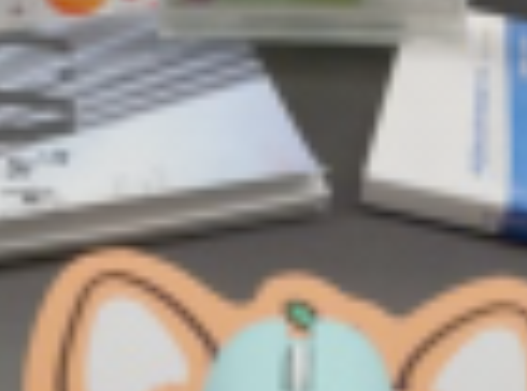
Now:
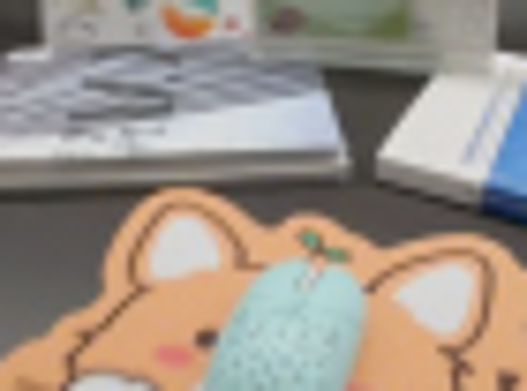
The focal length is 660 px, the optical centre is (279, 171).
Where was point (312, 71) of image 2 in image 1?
[243, 51]
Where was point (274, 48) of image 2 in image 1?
[190, 23]
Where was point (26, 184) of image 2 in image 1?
out of view
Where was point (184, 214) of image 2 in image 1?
[119, 296]
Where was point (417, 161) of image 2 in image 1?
[416, 179]
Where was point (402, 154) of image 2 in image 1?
[394, 170]
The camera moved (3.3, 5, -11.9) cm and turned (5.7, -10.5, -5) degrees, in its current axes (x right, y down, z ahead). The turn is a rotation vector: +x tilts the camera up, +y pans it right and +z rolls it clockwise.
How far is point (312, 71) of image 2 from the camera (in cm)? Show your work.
Match in image 1: (243, 51)
Lens distortion: small
Without the rotation = (243, 51) rotated by (-5.7, 10.5, 5) degrees = (372, 120)
Disparity in x = 372 - 312 = 60 px
Pixels from centre = 372 - 279 = 93 px
Depth = (focal length · move right - pixels from centre · move ahead) / disparity = (660 · 3.3 - 93 · (-11.9)) / 60 = (2178 - (-1106.7)) / 60 = 3284.7 / 60 = 54.7 cm
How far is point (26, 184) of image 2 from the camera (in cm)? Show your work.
Match in image 1: out of view, so can't triangulate
Depth ≈ 41.4 cm
